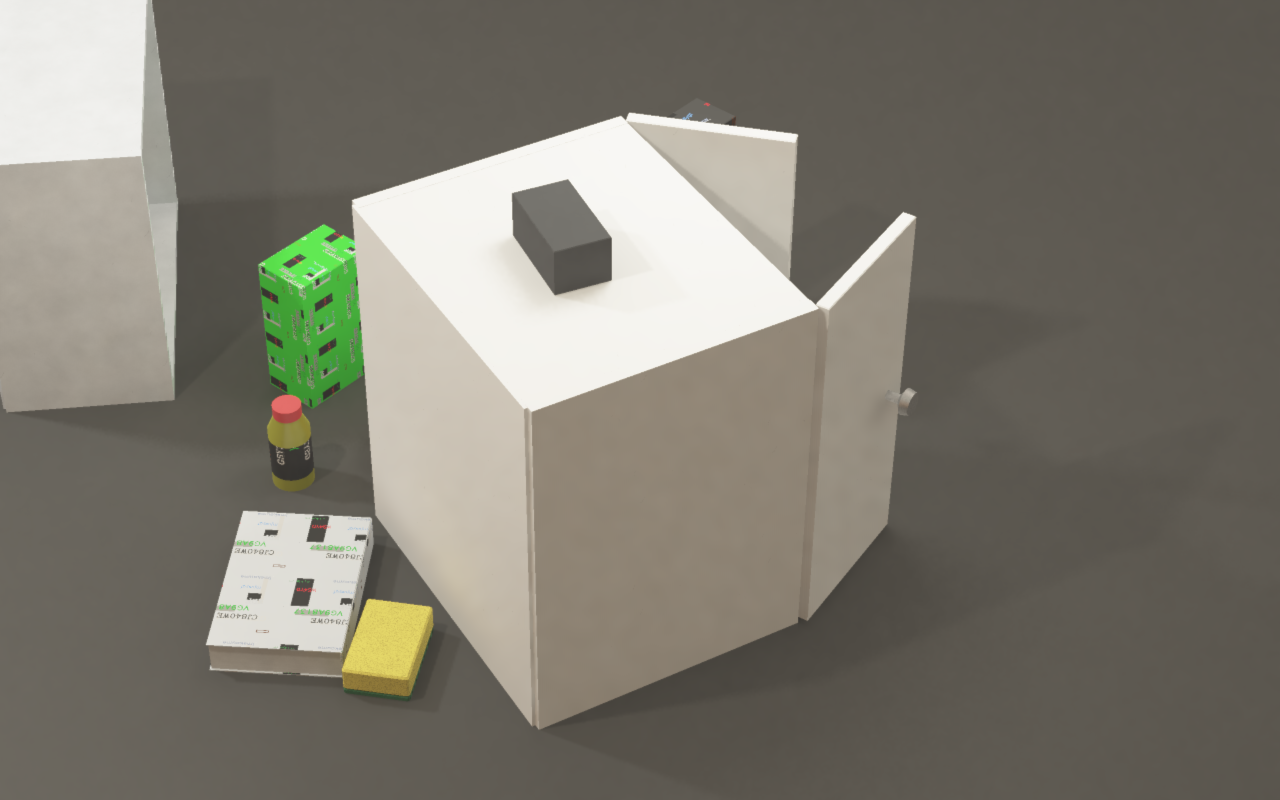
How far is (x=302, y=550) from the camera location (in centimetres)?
257.6

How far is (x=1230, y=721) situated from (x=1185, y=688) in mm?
56

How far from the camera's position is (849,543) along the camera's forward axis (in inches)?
101.53

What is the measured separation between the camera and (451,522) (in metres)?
2.460

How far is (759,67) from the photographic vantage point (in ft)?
10.946

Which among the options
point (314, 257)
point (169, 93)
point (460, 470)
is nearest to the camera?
point (460, 470)

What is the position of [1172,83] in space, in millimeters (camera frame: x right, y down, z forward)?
(684, -407, 3316)

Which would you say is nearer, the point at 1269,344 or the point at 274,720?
the point at 274,720

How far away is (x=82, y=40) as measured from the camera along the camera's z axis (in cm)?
277.3

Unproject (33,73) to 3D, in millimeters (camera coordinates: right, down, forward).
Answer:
(-640, -344, 2722)

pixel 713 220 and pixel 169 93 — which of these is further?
pixel 169 93

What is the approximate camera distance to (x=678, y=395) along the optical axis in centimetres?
227.3

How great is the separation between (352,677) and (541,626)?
217 millimetres

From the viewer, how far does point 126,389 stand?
279.2cm

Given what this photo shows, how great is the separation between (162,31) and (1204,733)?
1700 mm

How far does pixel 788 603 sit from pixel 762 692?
0.099m

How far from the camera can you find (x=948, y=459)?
9.004 feet
